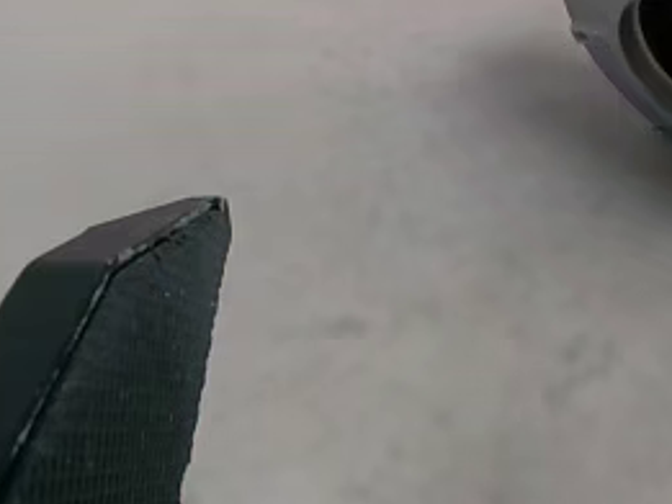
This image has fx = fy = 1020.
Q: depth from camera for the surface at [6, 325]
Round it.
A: About 3 inches from the camera.
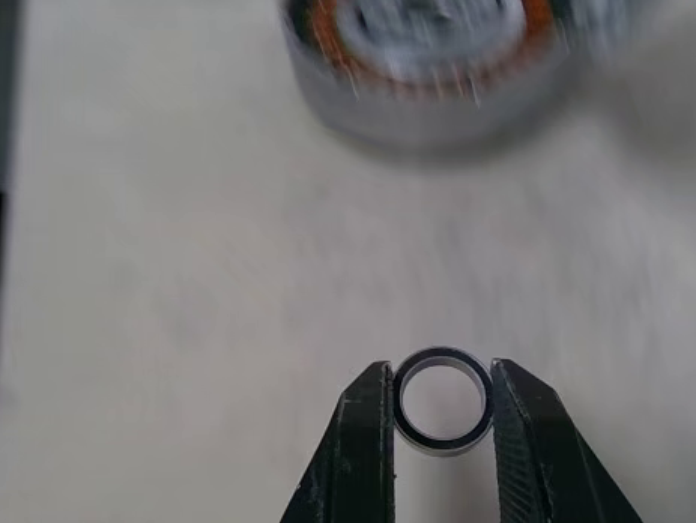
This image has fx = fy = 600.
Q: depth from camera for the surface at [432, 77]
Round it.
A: About 8 inches from the camera.
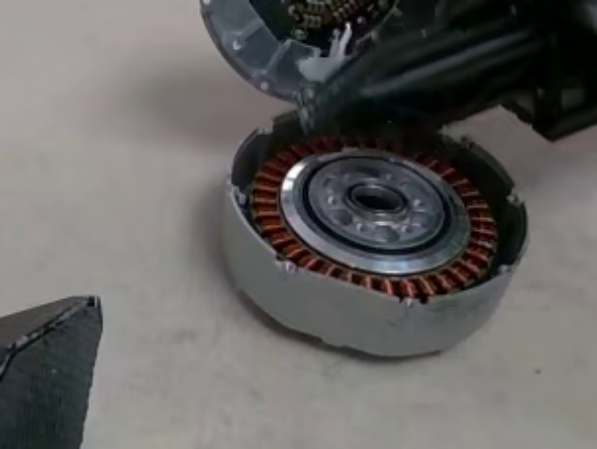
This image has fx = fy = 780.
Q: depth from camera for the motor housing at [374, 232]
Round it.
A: About 8 inches from the camera.
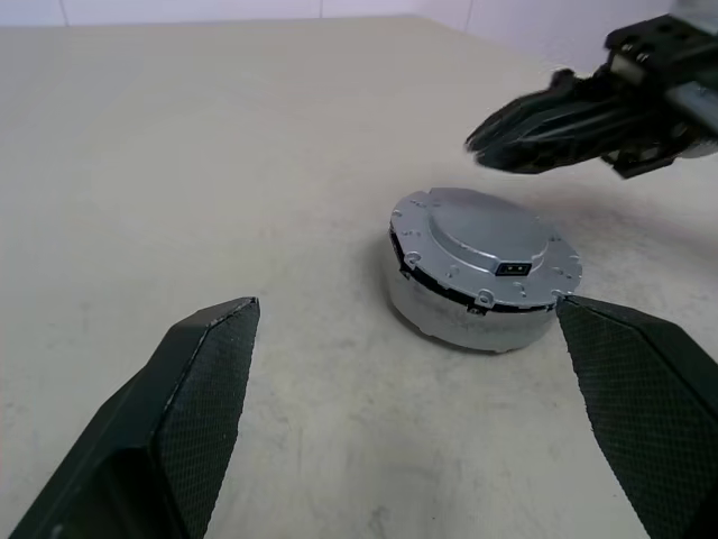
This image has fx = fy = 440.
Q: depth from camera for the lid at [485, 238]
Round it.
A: About 8 inches from the camera.
